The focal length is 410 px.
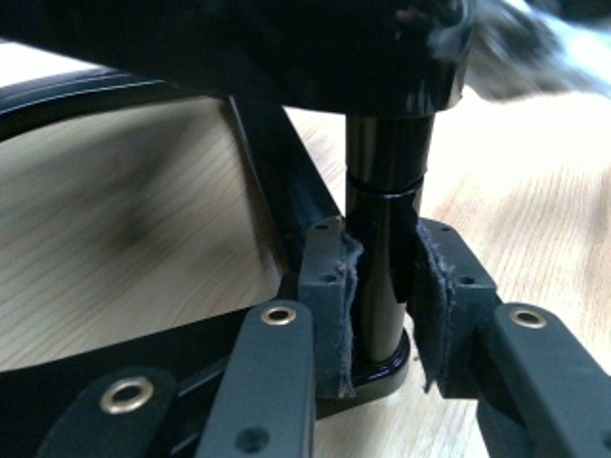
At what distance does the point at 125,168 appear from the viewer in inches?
8.73

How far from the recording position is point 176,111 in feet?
0.871

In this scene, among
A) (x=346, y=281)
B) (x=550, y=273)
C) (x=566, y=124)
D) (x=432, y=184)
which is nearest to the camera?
(x=346, y=281)

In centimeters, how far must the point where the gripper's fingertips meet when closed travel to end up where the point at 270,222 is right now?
7.8

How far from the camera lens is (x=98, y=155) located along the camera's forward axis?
23.2cm

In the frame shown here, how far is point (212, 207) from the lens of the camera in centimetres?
19.5

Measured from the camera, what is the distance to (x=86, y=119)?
0.263 metres

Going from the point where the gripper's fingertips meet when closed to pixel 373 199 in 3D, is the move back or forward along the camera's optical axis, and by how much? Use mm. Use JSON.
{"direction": "back", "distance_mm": 28}

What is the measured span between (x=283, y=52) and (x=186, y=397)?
0.054m

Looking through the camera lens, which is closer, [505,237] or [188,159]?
[505,237]

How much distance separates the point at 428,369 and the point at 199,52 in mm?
74

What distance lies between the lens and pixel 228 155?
227 mm

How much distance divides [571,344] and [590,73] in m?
0.068

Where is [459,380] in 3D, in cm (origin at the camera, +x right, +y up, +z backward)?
(3.0, -2.9, -7.8)

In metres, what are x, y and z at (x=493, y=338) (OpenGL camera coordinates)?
(0.032, -0.018, -0.067)

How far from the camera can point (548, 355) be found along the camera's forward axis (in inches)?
2.31

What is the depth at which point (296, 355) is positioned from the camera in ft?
0.204

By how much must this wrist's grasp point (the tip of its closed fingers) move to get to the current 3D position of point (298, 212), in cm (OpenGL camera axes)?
(-2.2, 1.3, -6.1)

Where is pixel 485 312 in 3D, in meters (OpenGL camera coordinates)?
(0.033, -0.015, -0.074)

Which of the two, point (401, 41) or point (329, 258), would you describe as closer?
point (401, 41)

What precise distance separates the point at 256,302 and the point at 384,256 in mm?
77

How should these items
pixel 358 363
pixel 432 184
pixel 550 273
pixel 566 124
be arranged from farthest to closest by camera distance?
pixel 566 124, pixel 432 184, pixel 550 273, pixel 358 363

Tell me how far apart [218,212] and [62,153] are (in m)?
0.108

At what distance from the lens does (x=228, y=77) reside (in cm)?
6.7

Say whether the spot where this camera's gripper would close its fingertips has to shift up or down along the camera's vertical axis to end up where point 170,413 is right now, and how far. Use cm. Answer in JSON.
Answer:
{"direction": "down", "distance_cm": 1.8}

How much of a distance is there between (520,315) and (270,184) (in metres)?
0.134

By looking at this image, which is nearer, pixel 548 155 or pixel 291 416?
pixel 291 416
